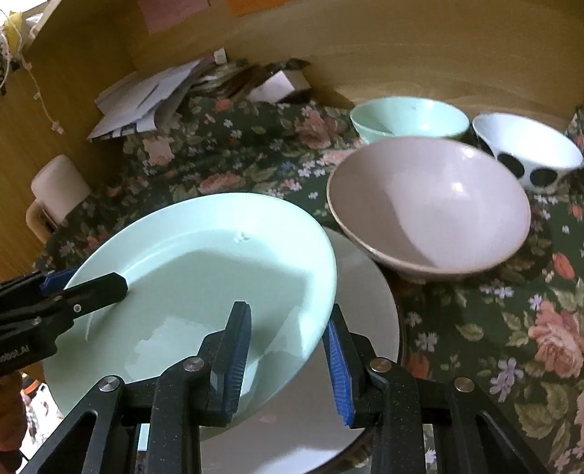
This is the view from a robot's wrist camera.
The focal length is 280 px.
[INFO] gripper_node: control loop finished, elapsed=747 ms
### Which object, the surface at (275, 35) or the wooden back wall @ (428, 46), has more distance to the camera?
the surface at (275, 35)

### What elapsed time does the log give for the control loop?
The log gives an elapsed time of 747 ms.

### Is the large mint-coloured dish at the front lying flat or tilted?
It is tilted up on its side, with its inside facing the camera.

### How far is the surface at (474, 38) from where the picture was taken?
0.232 m

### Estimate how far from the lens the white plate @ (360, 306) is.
0.163 m

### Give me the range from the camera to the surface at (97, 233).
0.360 m

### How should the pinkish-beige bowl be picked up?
Grip it gently by the rim and keep it level as you lift, so it doesn't slip or knock the dishes beside it.

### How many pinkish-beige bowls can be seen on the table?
There is one pinkish-beige bowl.

